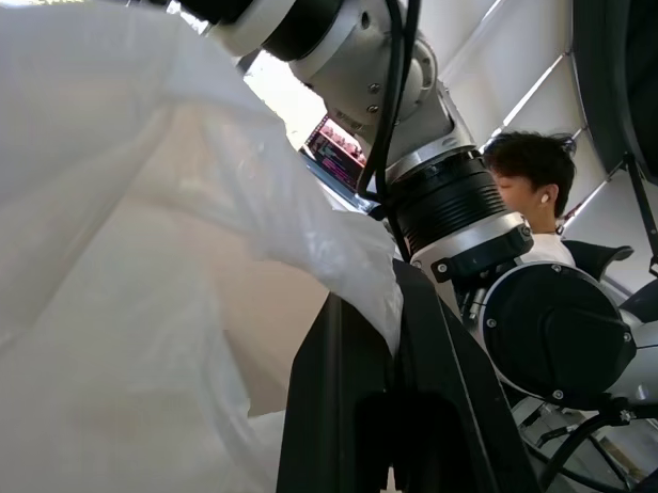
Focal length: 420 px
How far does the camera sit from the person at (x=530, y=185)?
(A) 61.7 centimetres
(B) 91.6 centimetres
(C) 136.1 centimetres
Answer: (B)
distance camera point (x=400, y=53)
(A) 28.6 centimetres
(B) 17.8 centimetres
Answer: (B)
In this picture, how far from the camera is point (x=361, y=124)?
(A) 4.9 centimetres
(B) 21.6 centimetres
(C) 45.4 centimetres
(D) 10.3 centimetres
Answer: (B)
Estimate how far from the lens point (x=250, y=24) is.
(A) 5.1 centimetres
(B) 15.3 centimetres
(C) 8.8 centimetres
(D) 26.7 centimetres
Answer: (B)
